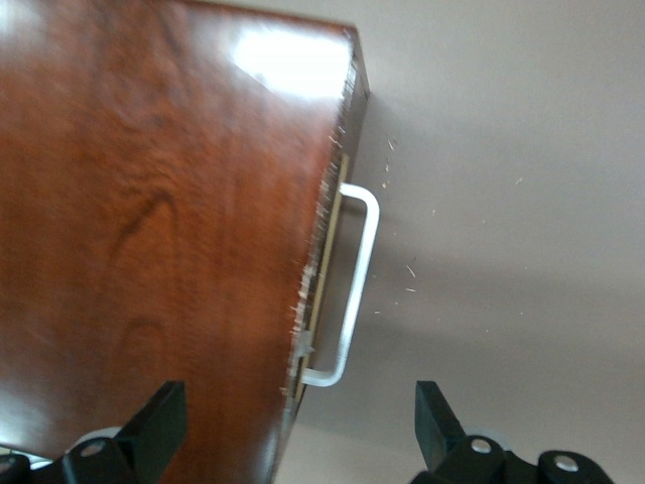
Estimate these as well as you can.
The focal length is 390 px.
Do we move right or left to line up with the handle? Use a full sentence.
=> To grasp the handle, the jaws have to slide right.
What translation, sideways and vertical only, points the jaws at the glossy mahogany-coloured box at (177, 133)? Use a full sentence.
=> Before approaching the glossy mahogany-coloured box, the arm must first move 8.0 cm to the left and 12.4 cm up.
In gripper-forward terms, how far away is the glossy mahogany-coloured box from the tips? Use a full sentence.
=> The forward distance from the fingertips along the gripper's pointing direction to the glossy mahogany-coloured box is 8.4 cm.
If the gripper moves 7.6 cm in the direction it points, is it still short of the handle, or not?
=> Yep.
